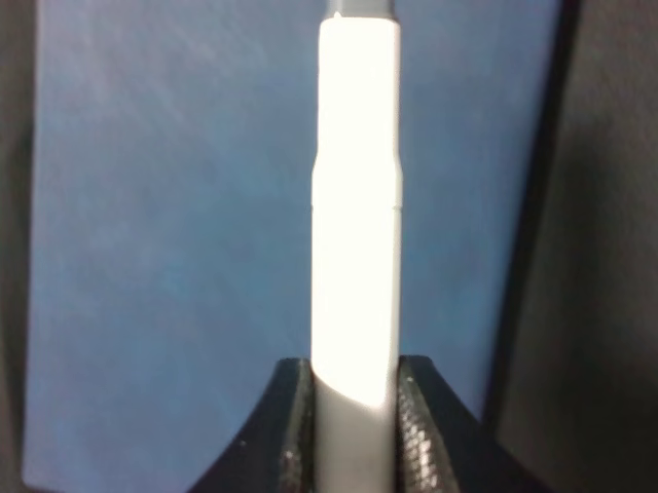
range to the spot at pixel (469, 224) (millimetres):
186
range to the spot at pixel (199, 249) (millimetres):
209
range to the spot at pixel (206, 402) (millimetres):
217
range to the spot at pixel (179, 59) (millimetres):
199
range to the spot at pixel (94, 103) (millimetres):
209
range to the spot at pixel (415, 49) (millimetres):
181
